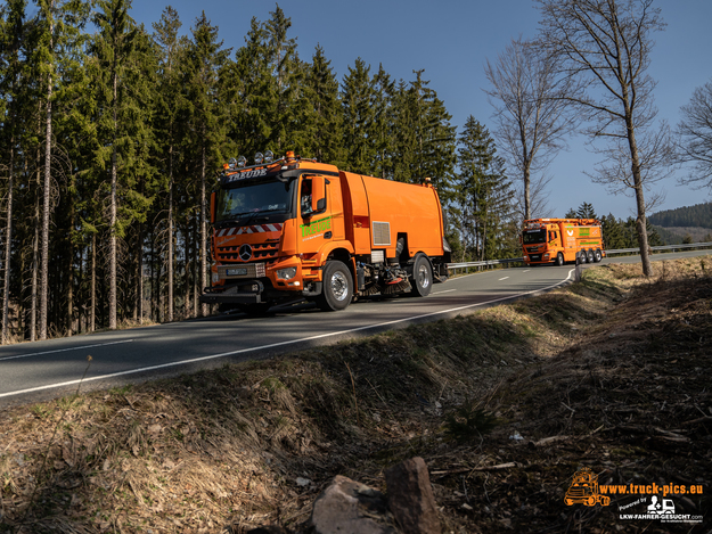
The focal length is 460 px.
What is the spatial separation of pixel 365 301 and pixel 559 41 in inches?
461

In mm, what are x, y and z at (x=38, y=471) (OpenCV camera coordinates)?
(-1962, 1266, 2872)

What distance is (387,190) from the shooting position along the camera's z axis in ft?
44.8

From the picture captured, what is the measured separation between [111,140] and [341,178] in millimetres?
15473

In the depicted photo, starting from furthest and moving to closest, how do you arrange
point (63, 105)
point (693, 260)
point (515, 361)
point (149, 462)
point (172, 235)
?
point (172, 235)
point (693, 260)
point (63, 105)
point (515, 361)
point (149, 462)

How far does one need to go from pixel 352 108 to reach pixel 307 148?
11988mm

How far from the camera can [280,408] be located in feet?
13.9

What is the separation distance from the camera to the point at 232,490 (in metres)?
3.26

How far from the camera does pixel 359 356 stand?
18.9 ft

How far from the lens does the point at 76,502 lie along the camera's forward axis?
2748 millimetres

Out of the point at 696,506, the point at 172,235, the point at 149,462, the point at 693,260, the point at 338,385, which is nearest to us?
the point at 696,506

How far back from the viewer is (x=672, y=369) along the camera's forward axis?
3.81 m

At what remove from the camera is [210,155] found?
87.9 ft

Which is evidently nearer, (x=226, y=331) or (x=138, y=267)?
(x=226, y=331)

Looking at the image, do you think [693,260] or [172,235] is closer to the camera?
[693,260]

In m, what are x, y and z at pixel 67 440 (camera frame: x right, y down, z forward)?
(-1.95, 1.17, 3.15)

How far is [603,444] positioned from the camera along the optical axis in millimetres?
2834

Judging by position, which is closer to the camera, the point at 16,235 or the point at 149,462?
the point at 149,462

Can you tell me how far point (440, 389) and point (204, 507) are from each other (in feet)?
11.0

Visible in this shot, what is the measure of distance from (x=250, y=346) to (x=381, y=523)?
465cm

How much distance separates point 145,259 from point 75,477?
117ft

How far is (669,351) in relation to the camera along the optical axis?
14.3 ft

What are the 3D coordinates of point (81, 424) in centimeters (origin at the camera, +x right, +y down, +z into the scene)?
(-196, 112, 332)
